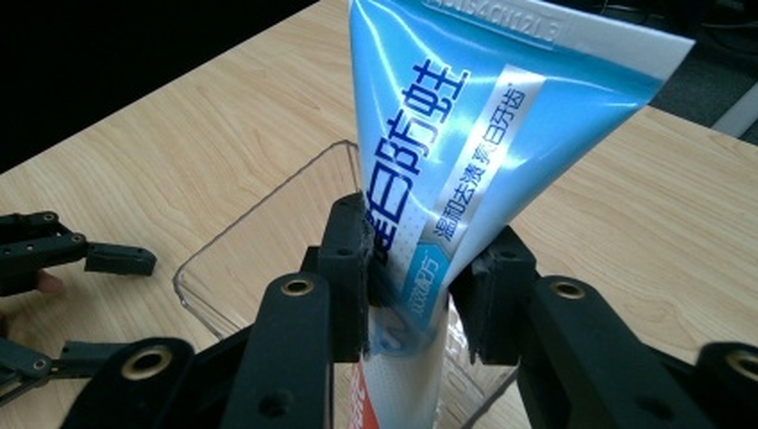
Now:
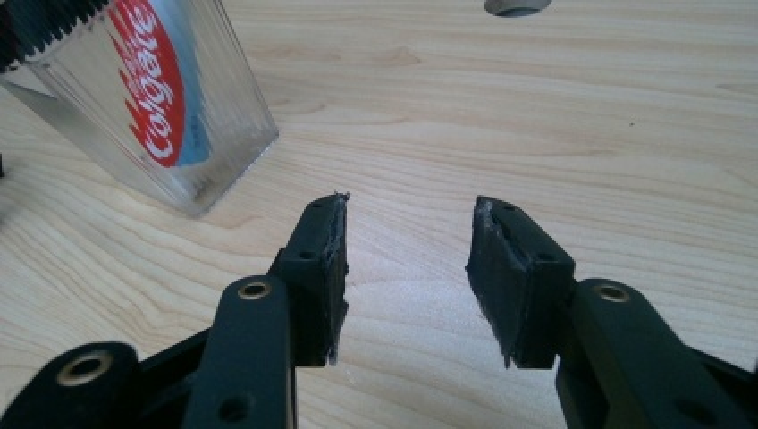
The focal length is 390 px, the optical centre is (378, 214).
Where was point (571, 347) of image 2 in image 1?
on the gripper
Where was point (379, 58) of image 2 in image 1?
[633, 307]
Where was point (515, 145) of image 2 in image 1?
out of view
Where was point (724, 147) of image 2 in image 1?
out of view
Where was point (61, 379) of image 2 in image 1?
on the gripper
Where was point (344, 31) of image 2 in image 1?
[578, 221]
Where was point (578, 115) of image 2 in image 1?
out of view
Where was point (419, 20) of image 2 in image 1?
[691, 254]
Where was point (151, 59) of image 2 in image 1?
out of view
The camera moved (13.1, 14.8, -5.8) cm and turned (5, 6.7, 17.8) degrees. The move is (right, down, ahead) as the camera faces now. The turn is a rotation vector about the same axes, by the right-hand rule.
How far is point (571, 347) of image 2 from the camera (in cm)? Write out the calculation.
Match in image 1: it moves with the camera, so can't triangulate
Depth by eye: about 7.1 cm
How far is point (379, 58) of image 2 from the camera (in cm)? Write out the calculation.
Match in image 1: (633, 307)
Lens distortion: small
With the camera's turn undone = (633, 307) rotated by (-5, -6.7, -17.8) degrees = (596, 263)
Parallax in x = 596 - 379 = 217 px
Pixels from centre = 596 - 378 = 218 px
Depth = (focal length * move right - pixels from centre * move ahead) / parallax = (390 * 13.1 - 218 * (-5.8)) / 217 = (5109 - (-1264.4)) / 217 = 6373.4 / 217 = 29.4 cm
